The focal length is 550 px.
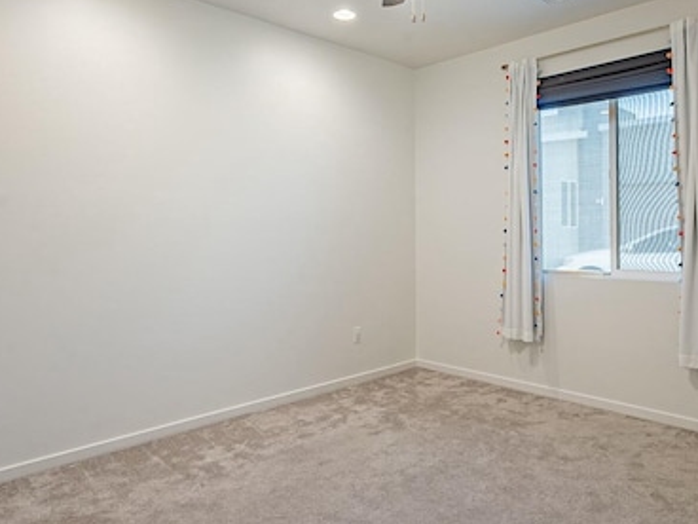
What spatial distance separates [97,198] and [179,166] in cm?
51

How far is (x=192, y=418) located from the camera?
11.6 feet

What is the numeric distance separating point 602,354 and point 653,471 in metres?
1.06

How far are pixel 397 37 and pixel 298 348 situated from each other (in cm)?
240

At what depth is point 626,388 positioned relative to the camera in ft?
11.8

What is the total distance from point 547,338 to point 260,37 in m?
2.95

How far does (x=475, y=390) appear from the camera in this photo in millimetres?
4212

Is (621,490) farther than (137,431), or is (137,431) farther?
(137,431)

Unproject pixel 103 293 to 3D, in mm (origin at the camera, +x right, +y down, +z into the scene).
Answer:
(-1355, 165, 3172)

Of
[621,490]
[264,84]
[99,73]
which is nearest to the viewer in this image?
[621,490]

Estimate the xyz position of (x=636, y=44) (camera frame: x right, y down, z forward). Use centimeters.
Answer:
(187, -141, 340)

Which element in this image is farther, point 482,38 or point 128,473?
point 482,38

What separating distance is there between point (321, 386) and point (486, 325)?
1377 millimetres

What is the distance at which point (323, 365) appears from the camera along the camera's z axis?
4227mm

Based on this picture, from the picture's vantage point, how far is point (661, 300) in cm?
339

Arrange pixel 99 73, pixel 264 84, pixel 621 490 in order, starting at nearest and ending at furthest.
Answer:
pixel 621 490 → pixel 99 73 → pixel 264 84

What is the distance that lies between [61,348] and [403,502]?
76.1 inches

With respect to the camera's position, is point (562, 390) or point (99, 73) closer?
point (99, 73)

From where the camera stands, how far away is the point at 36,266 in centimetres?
295

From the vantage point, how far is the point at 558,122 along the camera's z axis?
3.91 m

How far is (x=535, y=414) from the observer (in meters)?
3.64

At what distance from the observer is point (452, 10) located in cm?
347

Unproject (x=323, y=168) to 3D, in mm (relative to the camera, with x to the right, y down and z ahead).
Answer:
(-184, -719, 4160)
